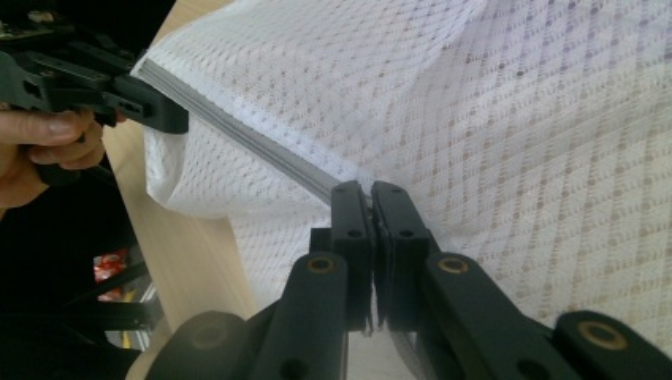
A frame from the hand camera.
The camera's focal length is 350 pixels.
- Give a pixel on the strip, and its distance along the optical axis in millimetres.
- (254, 138), 140 millimetres
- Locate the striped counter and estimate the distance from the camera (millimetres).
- The camera can't see the striped counter from here.
